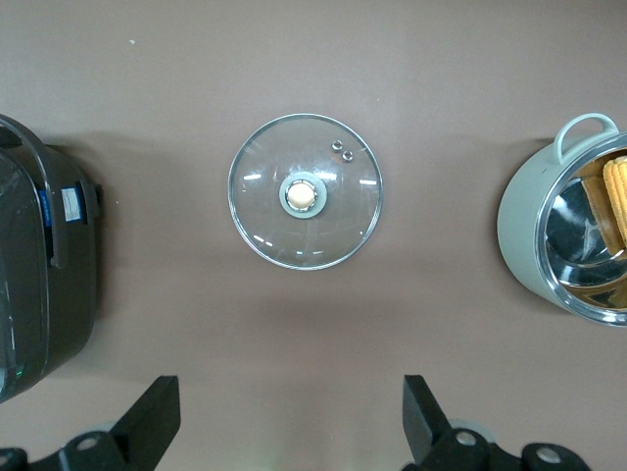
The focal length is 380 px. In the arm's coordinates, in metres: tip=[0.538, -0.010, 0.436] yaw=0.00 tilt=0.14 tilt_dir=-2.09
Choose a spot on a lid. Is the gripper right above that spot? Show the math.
Lid: pixel (304, 192)
Spot straight below the gripper: (329, 221)
Offset right in the image ≈ -0.037 m
Offset up in the image ≈ 0.045 m
Image right, in the arm's axes = (cos(yaw), sin(yaw)) = (cos(0.00), sin(0.00)) = (1.000, 0.000)
Image up, in the arm's axes = (-sin(yaw), cos(yaw)) = (0.000, 1.000)
Move = offset right × image right + offset up × image up = -0.037 × (1.000, 0.000) + 0.045 × (0.000, 1.000) = (-0.037, 0.045) m
Goal = tip + move = (0.538, -0.010) + (-0.037, 0.045) = (0.501, 0.035) m
Length of the move = √((-0.037)² + 0.045²) = 0.058 m
Lined up (within 0.02 m)? 0.058 ≥ 0.02, so no
